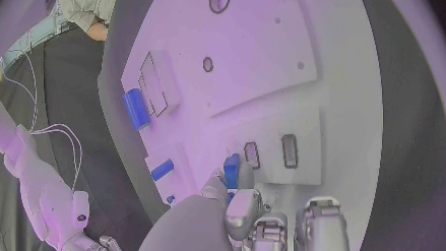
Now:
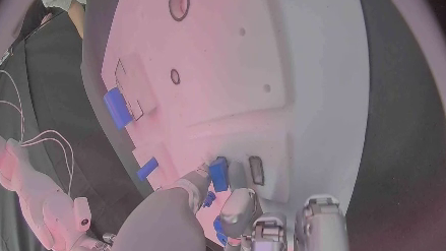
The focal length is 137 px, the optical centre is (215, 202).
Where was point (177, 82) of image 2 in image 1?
[209, 70]
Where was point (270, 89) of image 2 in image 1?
[304, 66]
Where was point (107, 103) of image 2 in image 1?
[126, 101]
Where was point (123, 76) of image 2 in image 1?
[149, 70]
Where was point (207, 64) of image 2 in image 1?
[243, 48]
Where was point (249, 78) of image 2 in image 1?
[284, 58]
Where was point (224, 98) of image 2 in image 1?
[258, 78]
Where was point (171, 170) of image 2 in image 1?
[187, 172]
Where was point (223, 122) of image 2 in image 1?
[253, 107]
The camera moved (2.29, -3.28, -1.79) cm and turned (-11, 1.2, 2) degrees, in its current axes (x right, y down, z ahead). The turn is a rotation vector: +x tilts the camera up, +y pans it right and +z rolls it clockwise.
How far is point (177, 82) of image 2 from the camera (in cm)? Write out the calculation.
Same point in image 1: (209, 70)
Lens distortion: too large to triangulate
Depth ≈ 10.5 cm
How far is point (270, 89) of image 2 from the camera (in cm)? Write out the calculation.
Same point in image 1: (304, 66)
Lens distortion: too large to triangulate
Depth ≈ 6.8 cm
